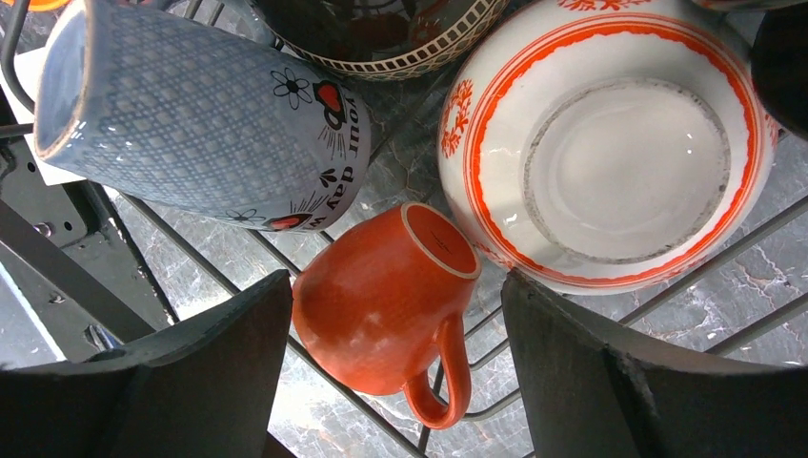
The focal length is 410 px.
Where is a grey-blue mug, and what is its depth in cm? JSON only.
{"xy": [186, 114], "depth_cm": 11.1}
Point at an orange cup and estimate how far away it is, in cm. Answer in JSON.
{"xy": [382, 288], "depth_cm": 13.5}
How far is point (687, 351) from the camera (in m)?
0.08
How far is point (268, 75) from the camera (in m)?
0.13
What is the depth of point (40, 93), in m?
0.12
